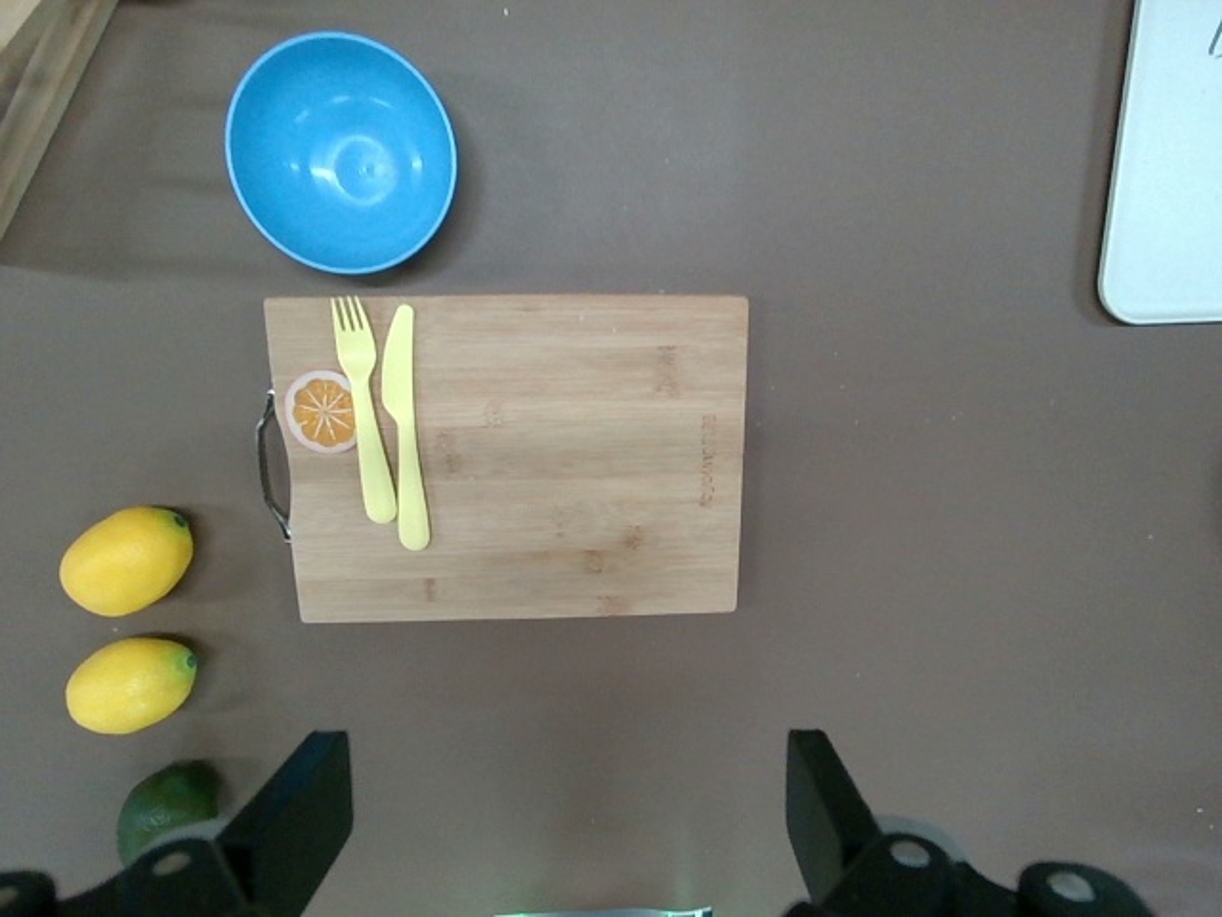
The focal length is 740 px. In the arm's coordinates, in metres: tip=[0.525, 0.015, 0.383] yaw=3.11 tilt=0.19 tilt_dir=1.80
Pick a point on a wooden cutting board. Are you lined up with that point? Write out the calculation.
Wooden cutting board: at (579, 419)
Spot straight below the gripper: (574, 412)
Offset right in the image ≈ 0.004 m
Offset up in the image ≈ -0.005 m
Image right, in the arm's axes = (cos(yaw), sin(yaw)) = (cos(3.11), sin(3.11)) = (-1.000, 0.032)
Image up, in the arm's axes = (-sin(yaw), cos(yaw)) = (-0.032, -1.000)
Move = offset right * image right + offset up * image up = 0.004 * (-1.000, 0.032) + (-0.005) * (-0.032, -1.000) = (-0.004, 0.005) m
New position = tip + move = (0.525, 0.015) + (-0.004, 0.005) = (0.521, 0.020) m
Distance to move = sqrt((-0.004)^2 + 0.005^2) = 0.006 m
Lined up (within 0.02 m)? 0.006 < 0.02, so yes
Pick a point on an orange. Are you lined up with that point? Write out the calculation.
Orange: at (319, 419)
Spot straight below the gripper: (574, 412)
Offset right in the image ≈ -0.174 m
Offset up in the image ≈ 0.002 m
Image right, in the arm's axes = (cos(yaw), sin(yaw)) = (cos(3.11), sin(3.11)) = (-1.000, 0.032)
Image up, in the arm's axes = (-sin(yaw), cos(yaw)) = (-0.032, -1.000)
Move = offset right * image right + offset up * image up = -0.174 * (-1.000, 0.032) + 0.002 * (-0.032, -1.000) = (0.174, -0.008) m
New position = tip + move = (0.525, 0.015) + (0.174, -0.008) = (0.699, 0.007) m
Distance to move = sqrt(0.174^2 + (-0.008)^2) = 0.174 m
Lined up (within 0.02 m)? 0.174 >= 0.02, so no
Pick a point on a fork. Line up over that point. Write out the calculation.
Fork: at (354, 335)
Spot straight below the gripper: (574, 412)
Offset right in the image ≈ -0.145 m
Offset up in the image ≈ 0.058 m
Image right, in the arm's axes = (cos(yaw), sin(yaw)) = (cos(3.11), sin(3.11)) = (-1.000, 0.032)
Image up, in the arm's axes = (-sin(yaw), cos(yaw)) = (-0.032, -1.000)
Move = offset right * image right + offset up * image up = -0.145 * (-1.000, 0.032) + 0.058 * (-0.032, -1.000) = (0.143, -0.063) m
New position = tip + move = (0.525, 0.015) + (0.143, -0.063) = (0.668, -0.048) m
Distance to move = sqrt(0.143^2 + (-0.063)^2) = 0.156 m
Already lined up (within 0.02 m)? 0.156 >= 0.02, so no
